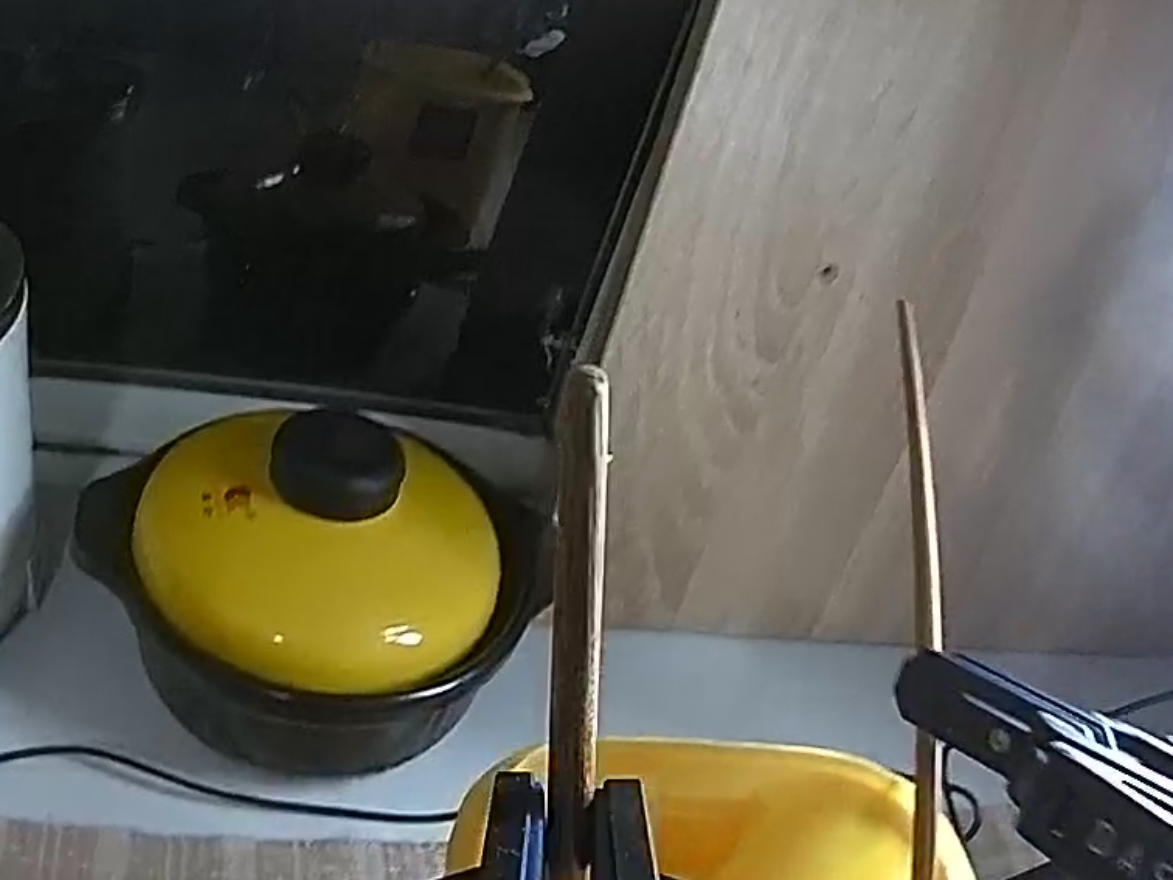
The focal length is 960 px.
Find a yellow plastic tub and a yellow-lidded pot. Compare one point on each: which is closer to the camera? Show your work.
Yellow plastic tub: pixel (802, 832), depth ≈ 27.5 cm
Yellow-lidded pot: pixel (311, 553), depth ≈ 32.6 cm
Comparison: 27.5 < 32.6
Closer to the camera: yellow plastic tub
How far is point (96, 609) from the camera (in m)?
0.40
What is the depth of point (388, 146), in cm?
43.0
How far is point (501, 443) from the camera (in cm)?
55.2
